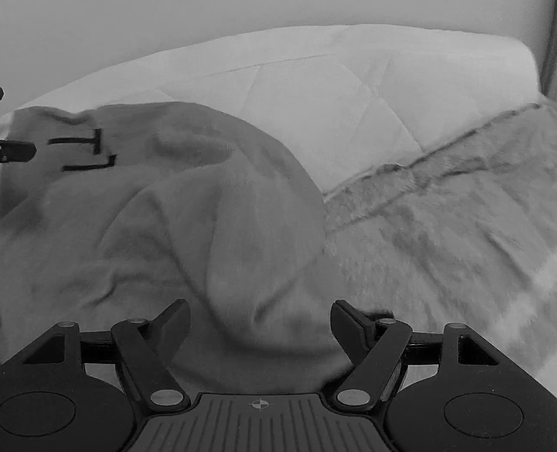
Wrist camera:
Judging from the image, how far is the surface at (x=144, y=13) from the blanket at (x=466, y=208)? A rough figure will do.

21 inches

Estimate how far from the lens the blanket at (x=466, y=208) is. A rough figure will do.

17 inches

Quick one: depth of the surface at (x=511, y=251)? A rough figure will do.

15 inches

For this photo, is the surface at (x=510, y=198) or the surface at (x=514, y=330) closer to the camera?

the surface at (x=514, y=330)

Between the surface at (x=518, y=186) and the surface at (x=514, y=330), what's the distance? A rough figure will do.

11 inches

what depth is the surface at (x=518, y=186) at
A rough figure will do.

18 inches

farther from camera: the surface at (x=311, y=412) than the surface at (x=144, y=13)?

no

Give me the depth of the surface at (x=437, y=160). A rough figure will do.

19 inches

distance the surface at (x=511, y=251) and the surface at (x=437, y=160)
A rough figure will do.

8 inches

